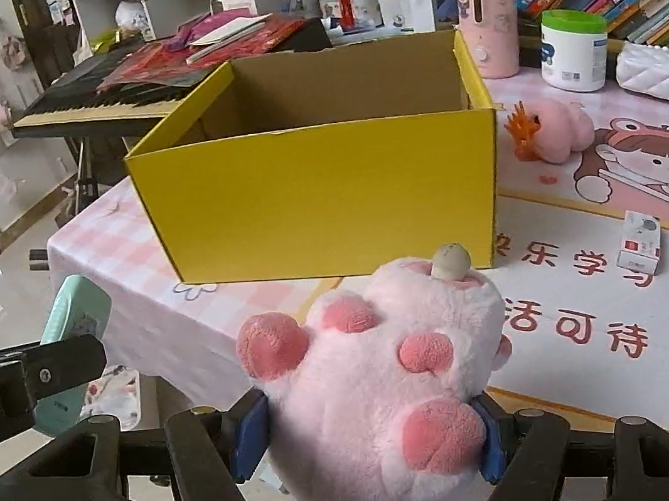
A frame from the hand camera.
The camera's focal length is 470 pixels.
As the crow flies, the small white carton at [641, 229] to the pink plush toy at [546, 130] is six inches.
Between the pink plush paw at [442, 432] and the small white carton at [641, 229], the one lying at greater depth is the small white carton.
